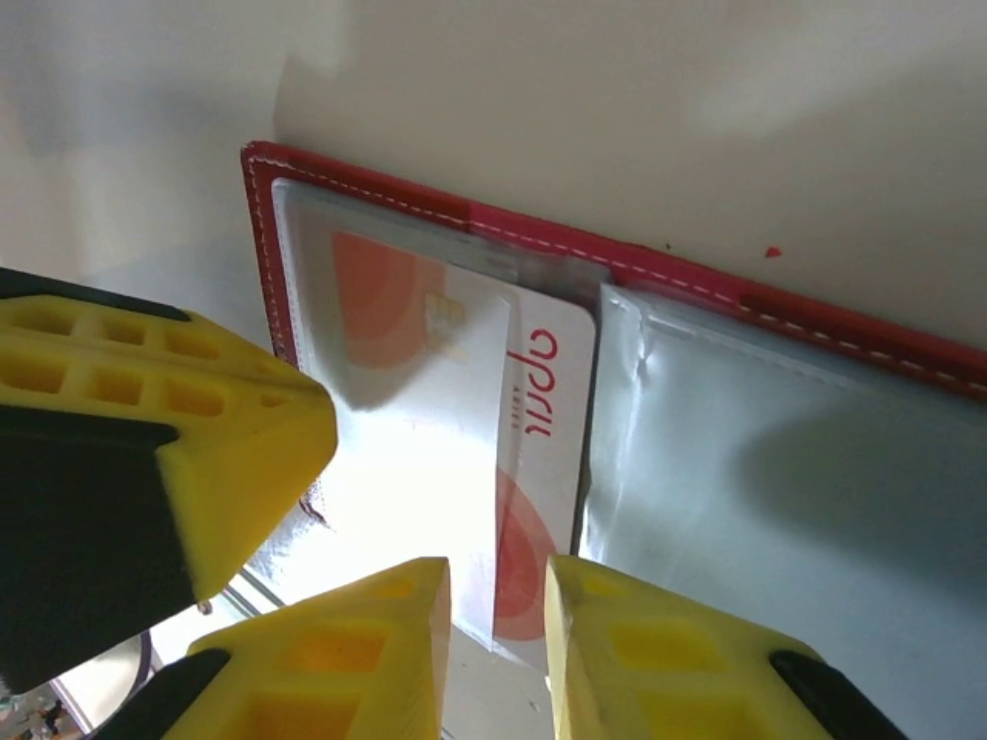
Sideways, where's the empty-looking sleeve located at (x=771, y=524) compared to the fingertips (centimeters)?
3.7 to the right
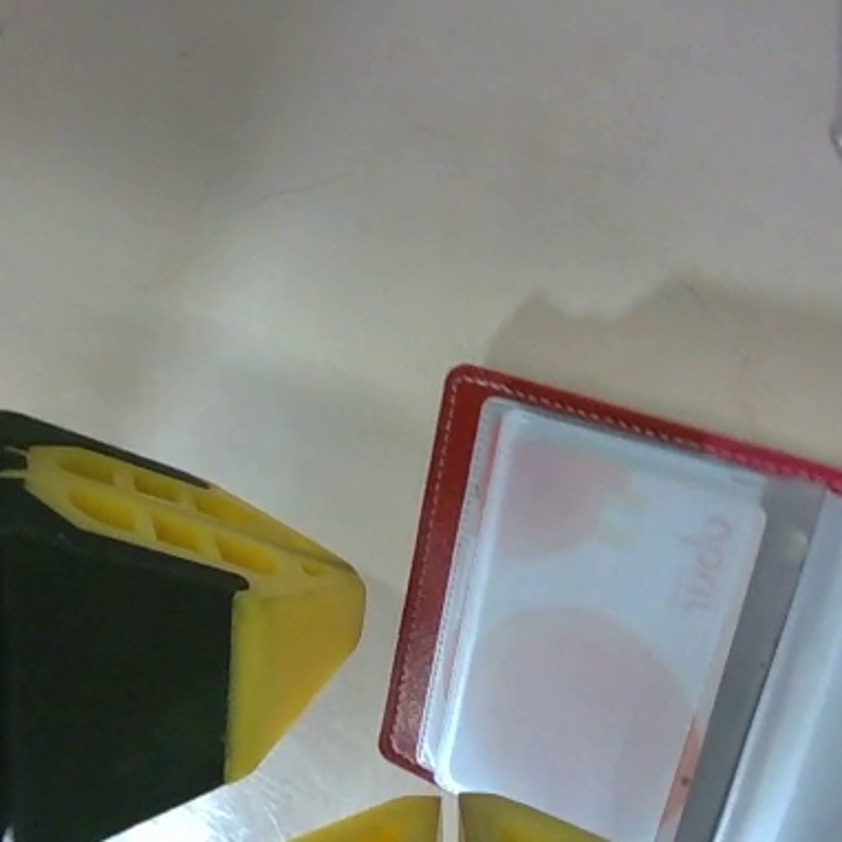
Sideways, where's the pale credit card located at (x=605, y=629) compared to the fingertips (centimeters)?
3.2 to the right
